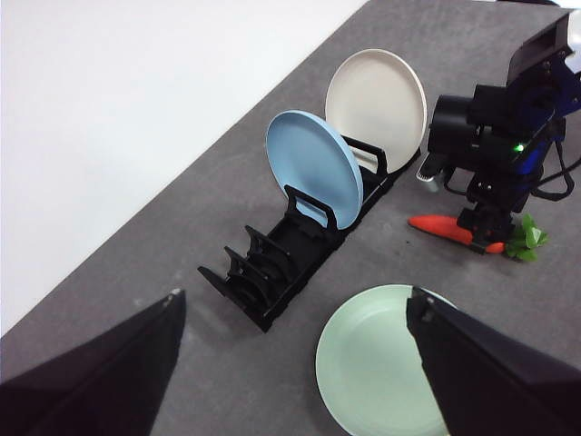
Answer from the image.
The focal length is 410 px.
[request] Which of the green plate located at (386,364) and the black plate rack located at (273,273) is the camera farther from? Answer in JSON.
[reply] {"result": "black plate rack"}
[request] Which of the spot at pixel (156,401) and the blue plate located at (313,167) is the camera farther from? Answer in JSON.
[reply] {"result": "blue plate located at (313,167)"}
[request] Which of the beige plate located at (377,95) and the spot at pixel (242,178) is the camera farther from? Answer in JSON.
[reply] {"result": "spot at pixel (242,178)"}
